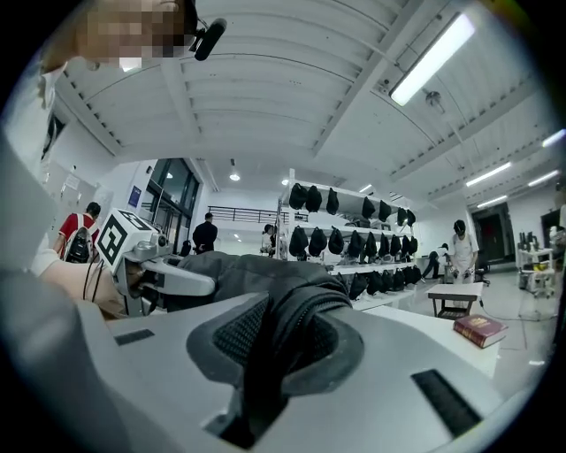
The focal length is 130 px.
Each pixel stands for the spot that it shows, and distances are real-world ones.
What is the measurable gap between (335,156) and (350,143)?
37.0 centimetres

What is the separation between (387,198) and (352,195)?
62.49 inches

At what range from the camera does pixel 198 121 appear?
57.25 inches

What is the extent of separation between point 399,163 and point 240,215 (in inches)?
247.29

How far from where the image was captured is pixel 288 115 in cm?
148.4

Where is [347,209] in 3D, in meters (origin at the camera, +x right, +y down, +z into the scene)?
(0.978, -0.278, 1.853)

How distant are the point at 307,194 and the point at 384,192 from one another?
225.6 centimetres

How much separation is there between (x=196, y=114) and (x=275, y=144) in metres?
1.296

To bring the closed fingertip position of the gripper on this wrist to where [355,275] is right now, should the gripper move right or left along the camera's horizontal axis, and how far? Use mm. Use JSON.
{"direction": "right", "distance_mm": 737}

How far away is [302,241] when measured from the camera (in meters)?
1.053

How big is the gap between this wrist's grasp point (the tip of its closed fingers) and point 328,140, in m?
2.085

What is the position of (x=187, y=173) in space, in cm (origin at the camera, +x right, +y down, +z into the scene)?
(-401.7, -233.2, 483.0)

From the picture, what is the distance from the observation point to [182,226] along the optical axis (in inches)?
185.44

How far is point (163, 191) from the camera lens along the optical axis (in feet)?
11.261

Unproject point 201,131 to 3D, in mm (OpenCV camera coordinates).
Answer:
(-1262, -1525, 1645)

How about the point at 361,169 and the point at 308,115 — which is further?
the point at 361,169

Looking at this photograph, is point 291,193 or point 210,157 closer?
point 291,193

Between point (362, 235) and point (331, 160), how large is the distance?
1.661m

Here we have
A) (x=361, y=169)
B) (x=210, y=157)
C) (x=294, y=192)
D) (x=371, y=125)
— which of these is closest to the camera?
(x=294, y=192)

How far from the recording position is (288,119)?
154.2 cm

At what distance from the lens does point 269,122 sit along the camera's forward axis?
160.7 cm

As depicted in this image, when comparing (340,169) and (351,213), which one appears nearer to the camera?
(351,213)

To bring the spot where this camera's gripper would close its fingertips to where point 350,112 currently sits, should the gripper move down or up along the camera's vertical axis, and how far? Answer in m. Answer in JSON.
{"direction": "up", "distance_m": 1.379}

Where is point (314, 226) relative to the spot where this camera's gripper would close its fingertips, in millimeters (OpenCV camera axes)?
(308, -62, 1081)

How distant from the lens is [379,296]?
49.76 inches

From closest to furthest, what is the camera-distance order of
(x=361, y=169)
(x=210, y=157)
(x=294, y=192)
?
(x=294, y=192), (x=210, y=157), (x=361, y=169)

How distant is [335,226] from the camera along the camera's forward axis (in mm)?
1242
